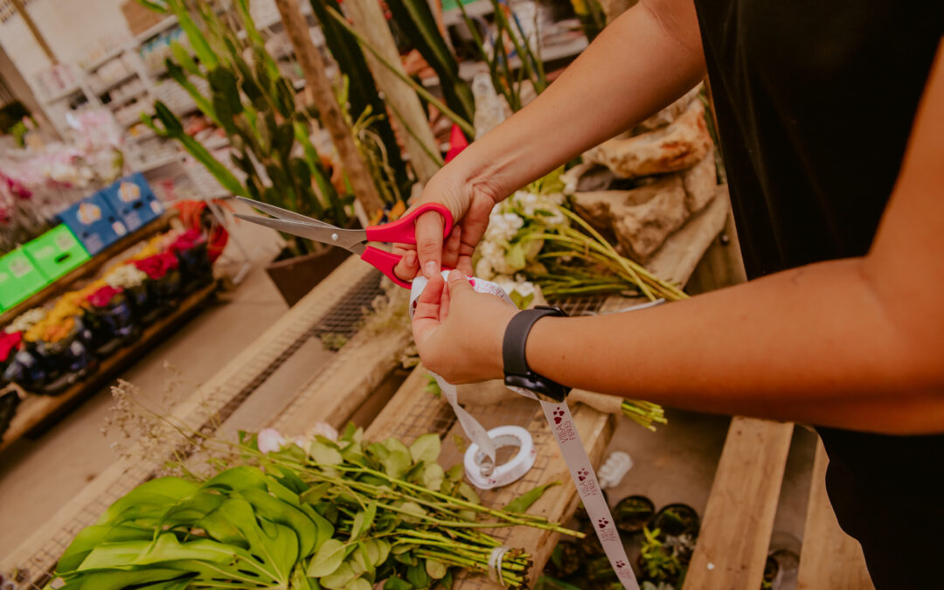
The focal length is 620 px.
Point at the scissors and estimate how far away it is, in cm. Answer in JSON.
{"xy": [350, 236], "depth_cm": 62.3}
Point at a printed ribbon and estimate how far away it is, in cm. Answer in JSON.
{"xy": [563, 440], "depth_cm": 52.9}
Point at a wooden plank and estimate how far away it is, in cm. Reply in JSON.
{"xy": [741, 507], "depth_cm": 82.9}
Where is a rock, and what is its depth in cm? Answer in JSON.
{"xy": [657, 148], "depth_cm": 97.8}
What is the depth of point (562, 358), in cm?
40.2
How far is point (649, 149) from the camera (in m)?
0.986
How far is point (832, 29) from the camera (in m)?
0.346
